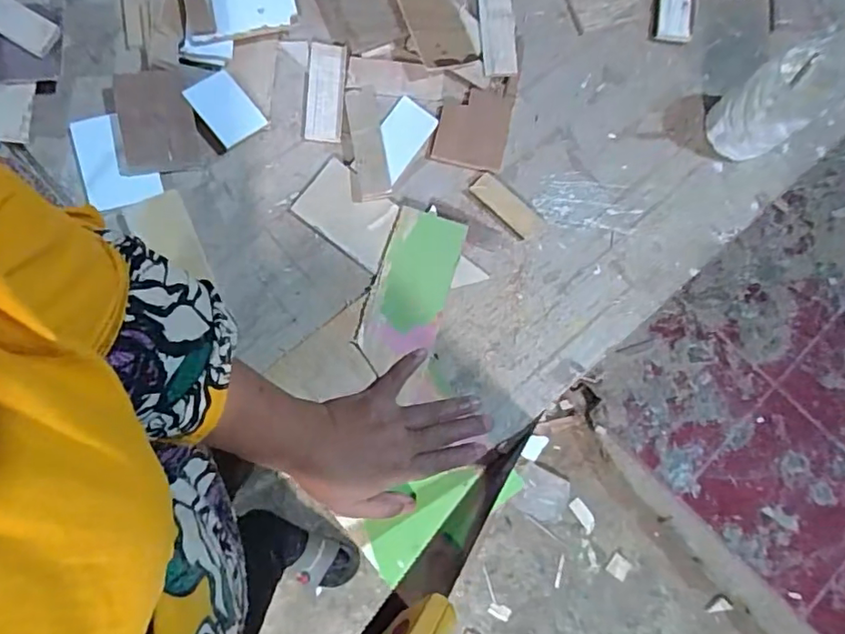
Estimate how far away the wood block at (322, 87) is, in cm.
53.1
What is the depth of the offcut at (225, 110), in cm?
52.0
